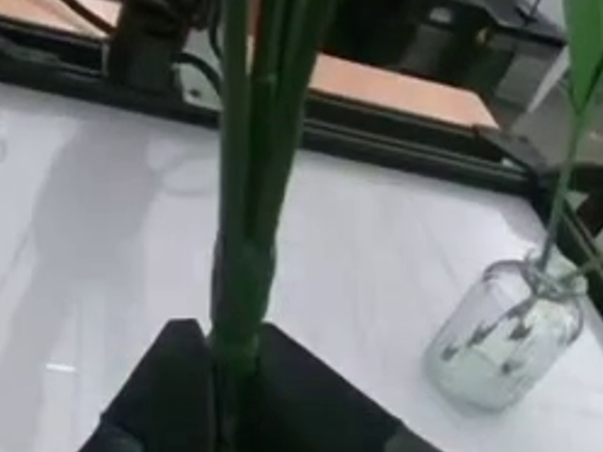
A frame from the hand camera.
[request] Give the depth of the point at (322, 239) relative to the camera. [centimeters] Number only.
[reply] 57.4
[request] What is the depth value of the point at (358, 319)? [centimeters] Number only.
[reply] 52.4
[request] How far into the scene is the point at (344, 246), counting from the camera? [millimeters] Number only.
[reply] 577
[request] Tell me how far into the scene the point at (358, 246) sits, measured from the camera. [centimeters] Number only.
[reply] 58.4
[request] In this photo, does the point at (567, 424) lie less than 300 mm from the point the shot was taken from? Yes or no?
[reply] no
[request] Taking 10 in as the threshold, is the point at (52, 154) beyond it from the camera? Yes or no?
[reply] yes
